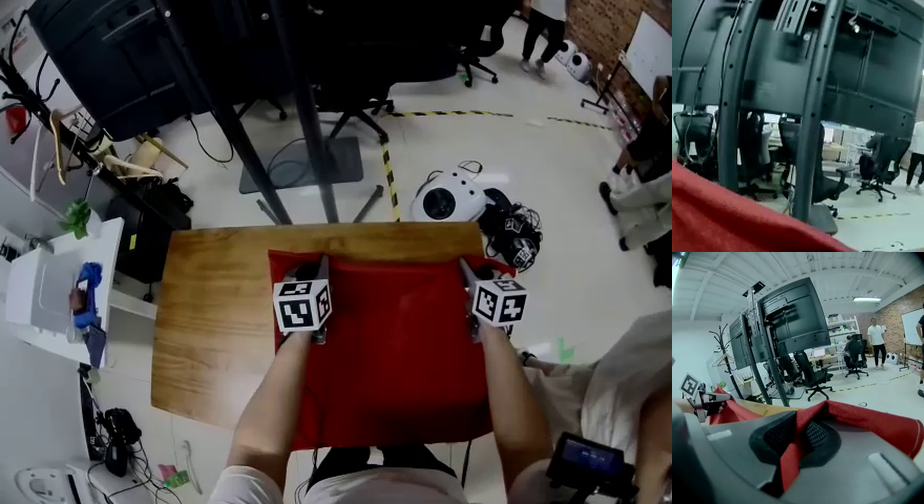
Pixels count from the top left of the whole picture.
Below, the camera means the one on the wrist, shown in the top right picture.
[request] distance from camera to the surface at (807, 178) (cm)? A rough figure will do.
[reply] Measured from the camera, the surface at (807, 178) is 42 cm away.
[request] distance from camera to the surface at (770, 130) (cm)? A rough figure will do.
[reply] Measured from the camera, the surface at (770, 130) is 176 cm away.
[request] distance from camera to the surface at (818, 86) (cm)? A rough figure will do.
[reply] Measured from the camera, the surface at (818, 86) is 41 cm away.
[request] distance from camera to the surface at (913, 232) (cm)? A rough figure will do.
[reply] Measured from the camera, the surface at (913, 232) is 112 cm away.
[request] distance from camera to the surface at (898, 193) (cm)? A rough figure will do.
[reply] Measured from the camera, the surface at (898, 193) is 218 cm away.
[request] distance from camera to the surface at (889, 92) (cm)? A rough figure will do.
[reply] Measured from the camera, the surface at (889, 92) is 55 cm away.
